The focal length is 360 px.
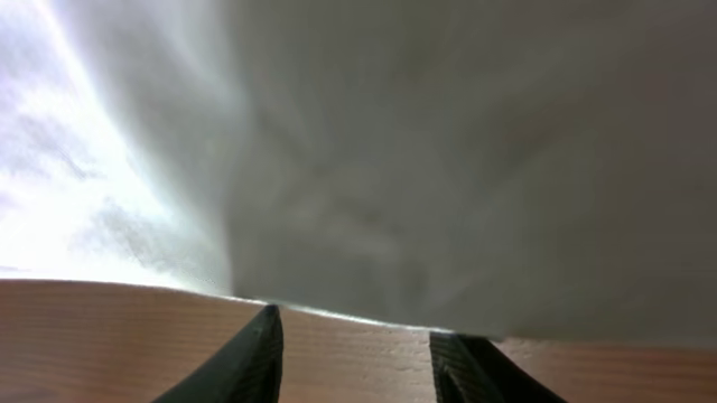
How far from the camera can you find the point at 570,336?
88mm

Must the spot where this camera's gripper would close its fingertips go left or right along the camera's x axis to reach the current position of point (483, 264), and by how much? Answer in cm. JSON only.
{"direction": "right", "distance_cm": 3.0}

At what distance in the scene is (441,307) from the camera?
9.2 cm

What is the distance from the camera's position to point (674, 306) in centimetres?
7.6

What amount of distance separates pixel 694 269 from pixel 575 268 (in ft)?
0.067

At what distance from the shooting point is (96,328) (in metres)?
0.141

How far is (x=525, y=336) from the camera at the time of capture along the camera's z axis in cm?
9.1

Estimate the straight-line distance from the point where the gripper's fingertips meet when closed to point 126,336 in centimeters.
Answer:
10.0

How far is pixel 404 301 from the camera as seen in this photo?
9.5cm

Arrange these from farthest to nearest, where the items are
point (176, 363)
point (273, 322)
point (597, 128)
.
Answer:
point (176, 363), point (273, 322), point (597, 128)

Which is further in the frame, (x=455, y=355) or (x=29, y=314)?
(x=29, y=314)

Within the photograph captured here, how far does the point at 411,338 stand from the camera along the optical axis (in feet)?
0.332

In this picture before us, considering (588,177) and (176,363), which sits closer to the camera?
(588,177)

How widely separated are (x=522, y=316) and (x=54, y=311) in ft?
0.549

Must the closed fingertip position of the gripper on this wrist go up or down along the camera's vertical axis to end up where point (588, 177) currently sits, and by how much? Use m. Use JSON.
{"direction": "up", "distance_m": 0.039}

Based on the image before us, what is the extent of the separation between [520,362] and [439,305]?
0.095 feet

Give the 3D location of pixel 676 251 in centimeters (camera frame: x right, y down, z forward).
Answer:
(6.2, 1.0, 6.9)

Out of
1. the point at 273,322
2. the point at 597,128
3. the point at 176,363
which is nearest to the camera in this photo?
the point at 597,128

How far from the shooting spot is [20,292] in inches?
5.44

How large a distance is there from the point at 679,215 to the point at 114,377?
211mm

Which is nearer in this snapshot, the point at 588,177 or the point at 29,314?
the point at 588,177

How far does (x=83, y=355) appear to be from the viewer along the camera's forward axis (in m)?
0.158

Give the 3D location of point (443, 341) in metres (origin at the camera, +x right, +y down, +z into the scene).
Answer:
(0.021, 0.033, 0.085)

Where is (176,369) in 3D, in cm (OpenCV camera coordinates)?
(-7.2, 6.8, 14.5)

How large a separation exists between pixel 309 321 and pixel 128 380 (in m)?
0.115

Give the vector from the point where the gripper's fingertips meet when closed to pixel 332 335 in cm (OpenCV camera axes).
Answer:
(-0.7, 0.6, 1.4)
